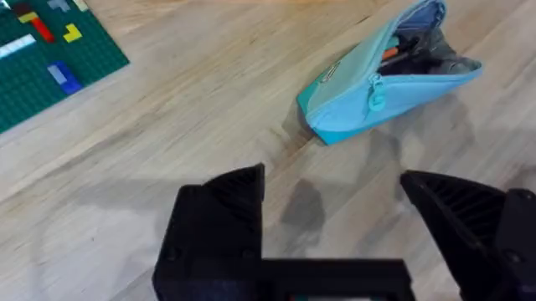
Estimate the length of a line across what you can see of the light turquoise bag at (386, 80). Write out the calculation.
True size: about 10.3 cm
Opposite edges: (363, 41), (405, 111)
Size in pixels = sqrt((405 - 363)^2 + (111 - 41)^2) = 82 px
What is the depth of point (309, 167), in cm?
38.2
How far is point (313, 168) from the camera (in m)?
0.383
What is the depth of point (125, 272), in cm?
30.5
